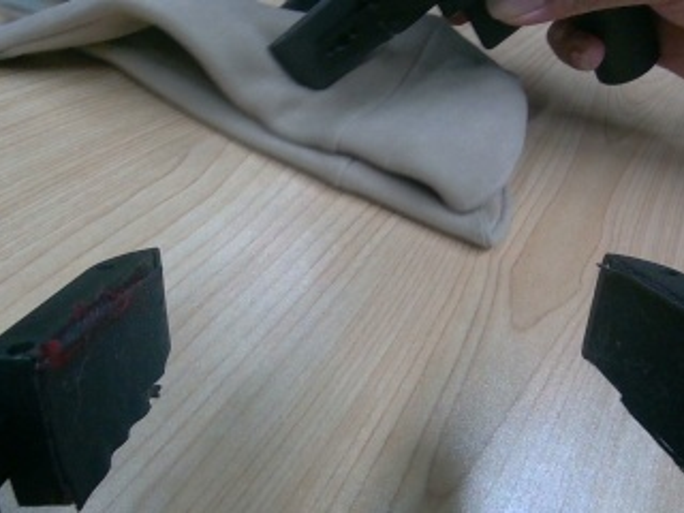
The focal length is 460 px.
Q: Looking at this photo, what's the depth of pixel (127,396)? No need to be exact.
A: ~3 inches.
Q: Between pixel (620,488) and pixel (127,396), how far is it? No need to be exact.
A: ~5 inches.
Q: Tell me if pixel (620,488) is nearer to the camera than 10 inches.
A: Yes.
